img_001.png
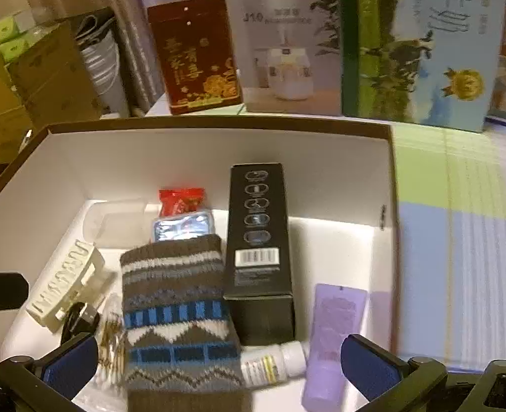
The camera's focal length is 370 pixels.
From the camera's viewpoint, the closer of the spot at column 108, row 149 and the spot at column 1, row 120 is the spot at column 108, row 149.
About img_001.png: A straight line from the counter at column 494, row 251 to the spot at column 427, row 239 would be 7.6 cm long.
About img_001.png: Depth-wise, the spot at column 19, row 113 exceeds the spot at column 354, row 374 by 75.8 cm.
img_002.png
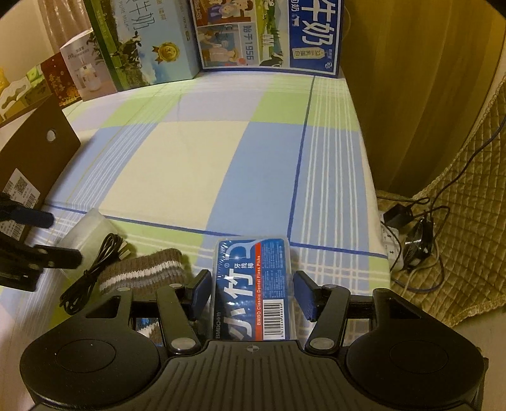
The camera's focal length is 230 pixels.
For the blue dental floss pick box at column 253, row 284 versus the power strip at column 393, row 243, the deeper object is the power strip.
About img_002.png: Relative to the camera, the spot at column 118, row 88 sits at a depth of 43.1 cm.
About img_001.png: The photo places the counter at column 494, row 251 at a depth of 31.7 cm.
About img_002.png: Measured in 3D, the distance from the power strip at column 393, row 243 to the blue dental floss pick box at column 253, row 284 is 49.7 cm.
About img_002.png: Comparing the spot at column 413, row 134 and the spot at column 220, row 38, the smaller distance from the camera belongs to the spot at column 220, row 38.
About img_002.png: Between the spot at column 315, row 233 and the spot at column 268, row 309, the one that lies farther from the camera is the spot at column 315, row 233.
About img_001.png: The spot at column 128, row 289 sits 27.4 cm from the camera.
